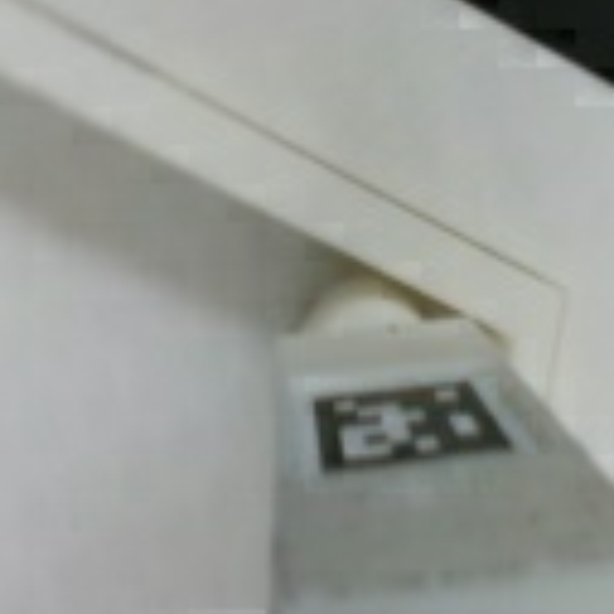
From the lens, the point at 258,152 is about 120 mm away.
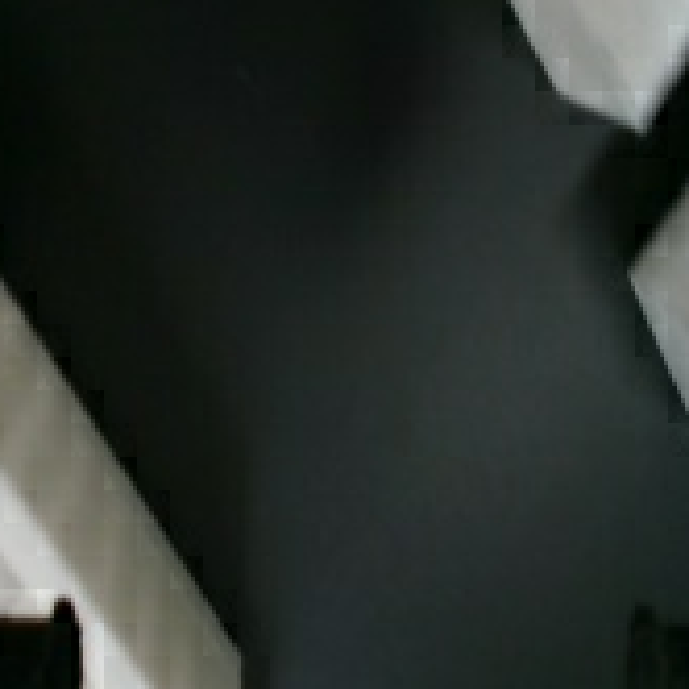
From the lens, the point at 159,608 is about 132 mm away.
